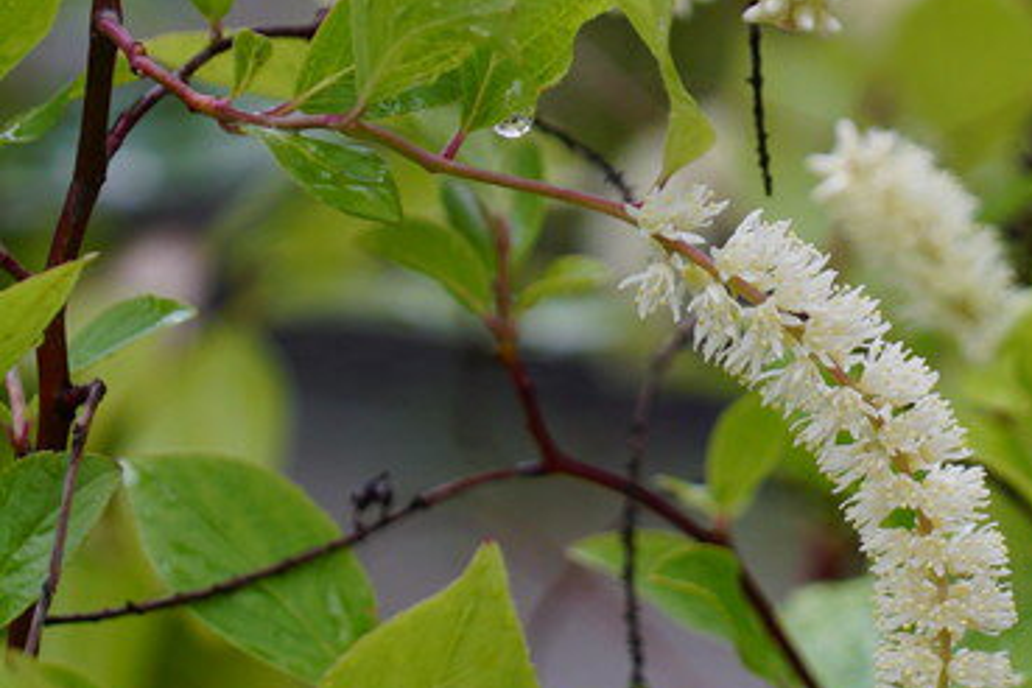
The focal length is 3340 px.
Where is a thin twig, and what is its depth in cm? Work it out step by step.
Position in the image: (62, 516)
Opposite edges: (32, 655), (96, 381)
Apparent size = sqrt((96 - 32)^2 + (655 - 381)^2) = 281 px
True size: about 3.5 cm
Depth = focal length * true size / apparent size = 3340 * 3.5 / 281 = 41.6 cm
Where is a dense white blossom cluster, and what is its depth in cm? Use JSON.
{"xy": [873, 485], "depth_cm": 41.0}
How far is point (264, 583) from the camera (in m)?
0.47
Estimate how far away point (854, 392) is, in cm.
40.6
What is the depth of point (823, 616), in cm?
54.0
